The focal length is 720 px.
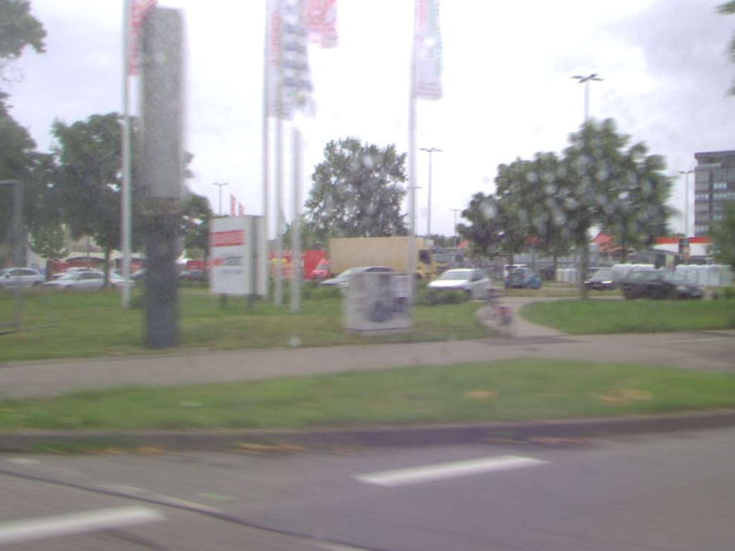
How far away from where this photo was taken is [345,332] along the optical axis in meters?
14.9

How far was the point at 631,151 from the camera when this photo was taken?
28.4 m

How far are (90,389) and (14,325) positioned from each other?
836 cm

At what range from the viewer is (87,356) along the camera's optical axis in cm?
1207

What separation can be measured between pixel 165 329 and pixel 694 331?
40.4ft

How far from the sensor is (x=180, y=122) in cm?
1142

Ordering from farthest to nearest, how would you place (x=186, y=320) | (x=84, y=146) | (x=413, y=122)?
1. (x=84, y=146)
2. (x=413, y=122)
3. (x=186, y=320)

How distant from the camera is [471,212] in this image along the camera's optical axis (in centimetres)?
4483

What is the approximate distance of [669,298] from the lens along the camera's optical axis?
96.7ft

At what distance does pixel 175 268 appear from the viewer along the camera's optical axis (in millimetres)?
13671

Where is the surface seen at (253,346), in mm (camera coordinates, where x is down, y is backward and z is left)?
(1235, -13239, 2031)

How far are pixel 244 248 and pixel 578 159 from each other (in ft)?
45.8

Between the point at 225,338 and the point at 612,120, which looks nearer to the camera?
the point at 225,338

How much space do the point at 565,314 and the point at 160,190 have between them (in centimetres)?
1222

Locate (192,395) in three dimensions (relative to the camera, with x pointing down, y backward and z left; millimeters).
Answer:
(1222, -7855, 1834)

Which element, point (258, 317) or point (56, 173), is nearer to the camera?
point (258, 317)

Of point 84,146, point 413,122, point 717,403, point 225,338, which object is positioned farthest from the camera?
point 84,146

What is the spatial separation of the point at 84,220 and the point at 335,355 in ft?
86.4

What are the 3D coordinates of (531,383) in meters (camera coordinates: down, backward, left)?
(1.19, -8.13, -1.88)

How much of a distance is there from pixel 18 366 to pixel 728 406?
31.7ft

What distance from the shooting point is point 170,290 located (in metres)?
13.6

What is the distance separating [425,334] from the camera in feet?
48.9

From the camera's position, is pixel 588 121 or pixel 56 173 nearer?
pixel 588 121
